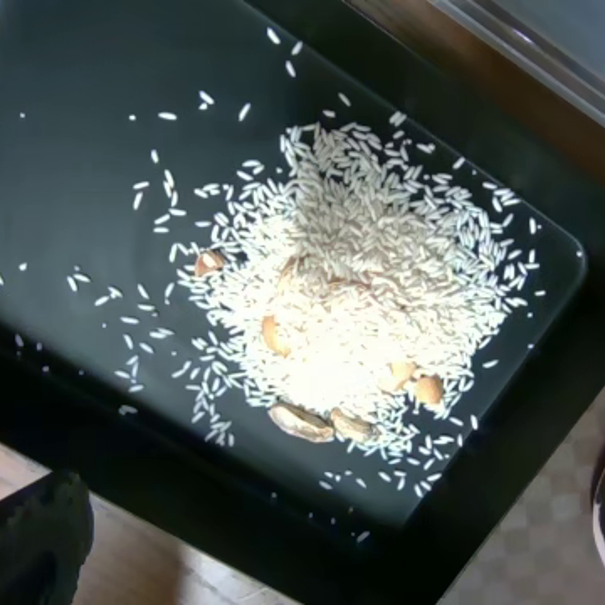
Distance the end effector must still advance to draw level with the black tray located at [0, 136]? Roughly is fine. Something like 6 inches.
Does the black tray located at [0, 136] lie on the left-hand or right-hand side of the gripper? Pretty sure it's left.
